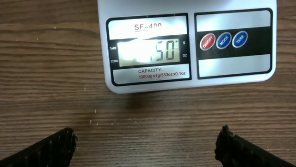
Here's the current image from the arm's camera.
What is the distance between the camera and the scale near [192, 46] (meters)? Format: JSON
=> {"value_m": 0.127}
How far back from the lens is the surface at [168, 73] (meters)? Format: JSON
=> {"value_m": 0.129}
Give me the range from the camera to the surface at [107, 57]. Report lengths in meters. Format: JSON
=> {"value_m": 0.125}
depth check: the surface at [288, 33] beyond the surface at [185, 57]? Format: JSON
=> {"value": true}
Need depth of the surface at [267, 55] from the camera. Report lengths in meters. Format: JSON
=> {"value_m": 0.131}
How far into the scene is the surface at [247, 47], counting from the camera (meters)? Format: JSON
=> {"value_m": 0.130}
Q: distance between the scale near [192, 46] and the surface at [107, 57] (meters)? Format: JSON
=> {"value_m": 0.072}
